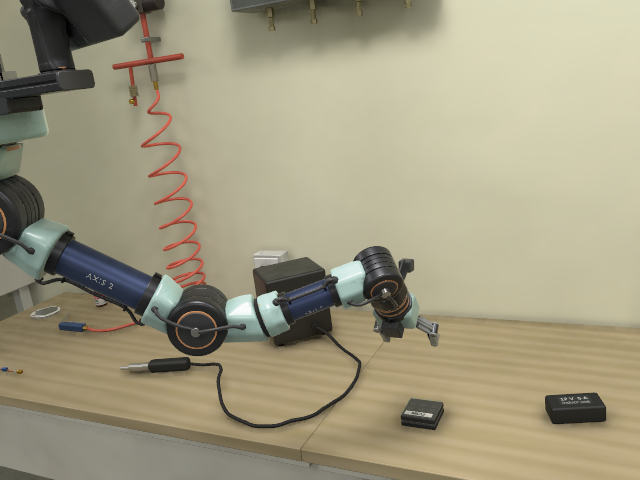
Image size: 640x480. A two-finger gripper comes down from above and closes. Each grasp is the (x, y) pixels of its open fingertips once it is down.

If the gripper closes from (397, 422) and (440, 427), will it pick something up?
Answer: Yes

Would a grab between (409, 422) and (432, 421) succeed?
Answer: No

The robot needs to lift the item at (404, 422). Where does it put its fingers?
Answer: [[398, 423], [443, 421]]

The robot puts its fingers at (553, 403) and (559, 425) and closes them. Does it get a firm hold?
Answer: Yes

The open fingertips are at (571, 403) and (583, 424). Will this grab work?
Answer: Yes

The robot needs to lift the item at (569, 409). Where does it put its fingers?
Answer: [[543, 404], [576, 424]]

